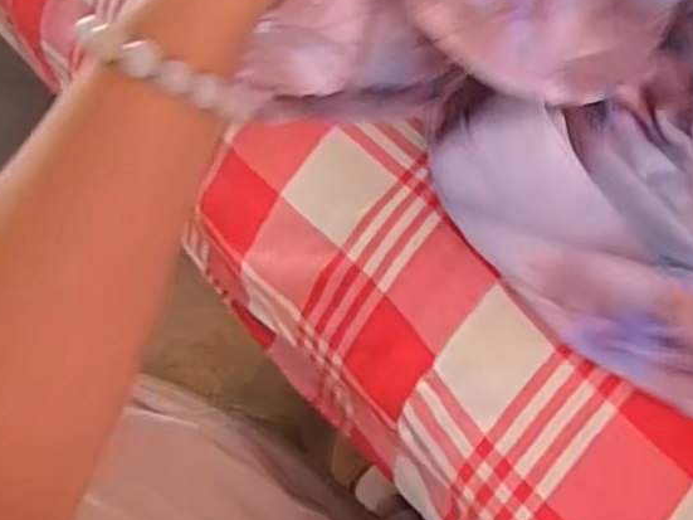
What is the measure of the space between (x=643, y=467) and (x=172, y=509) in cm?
26.5

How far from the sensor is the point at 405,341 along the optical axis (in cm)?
43.9

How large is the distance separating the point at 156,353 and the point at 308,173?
1.544 feet

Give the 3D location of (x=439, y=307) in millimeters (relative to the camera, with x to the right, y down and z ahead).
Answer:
(52, 24, 433)

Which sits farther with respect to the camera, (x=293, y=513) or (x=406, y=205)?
(x=293, y=513)

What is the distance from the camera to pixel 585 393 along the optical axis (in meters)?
0.39

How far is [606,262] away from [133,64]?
22.7 centimetres

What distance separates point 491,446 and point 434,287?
0.09 meters

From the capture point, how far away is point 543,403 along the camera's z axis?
400 millimetres

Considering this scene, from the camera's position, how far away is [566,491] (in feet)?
1.27

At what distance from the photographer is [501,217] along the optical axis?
41.4cm

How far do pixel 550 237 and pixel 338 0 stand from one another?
163 millimetres

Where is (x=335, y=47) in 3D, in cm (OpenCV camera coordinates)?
(-0.5, -9.6, 34.9)

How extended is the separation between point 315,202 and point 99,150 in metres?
0.19

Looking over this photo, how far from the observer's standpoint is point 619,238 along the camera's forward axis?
1.296 feet

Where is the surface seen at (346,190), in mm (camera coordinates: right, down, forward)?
(2, -42, 468)

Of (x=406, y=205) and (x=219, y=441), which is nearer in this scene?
(x=406, y=205)

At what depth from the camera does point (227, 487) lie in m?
0.53

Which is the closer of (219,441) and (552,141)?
(552,141)

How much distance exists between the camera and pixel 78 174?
29.5 cm

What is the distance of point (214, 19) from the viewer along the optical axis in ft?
0.96
